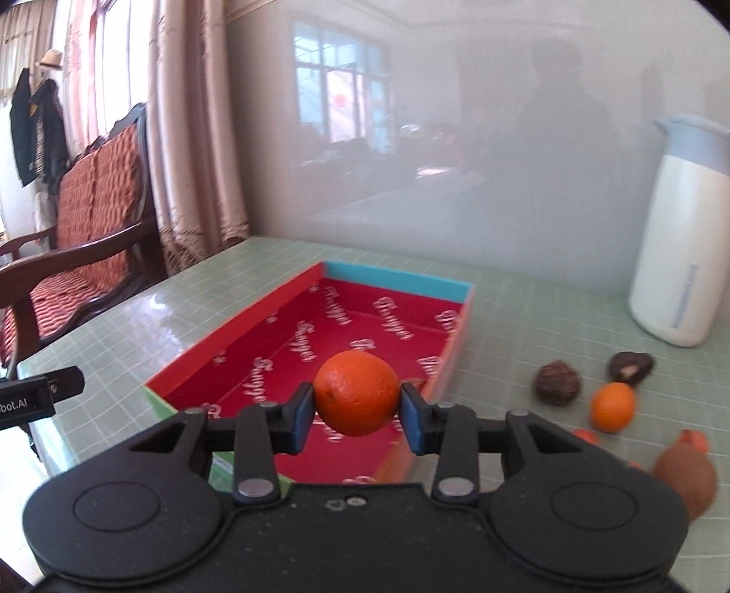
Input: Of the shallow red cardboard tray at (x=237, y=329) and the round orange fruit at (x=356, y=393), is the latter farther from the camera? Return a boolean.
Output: false
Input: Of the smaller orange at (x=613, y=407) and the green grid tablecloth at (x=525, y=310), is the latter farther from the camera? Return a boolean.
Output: true
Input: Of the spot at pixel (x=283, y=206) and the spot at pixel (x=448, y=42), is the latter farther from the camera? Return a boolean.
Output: false
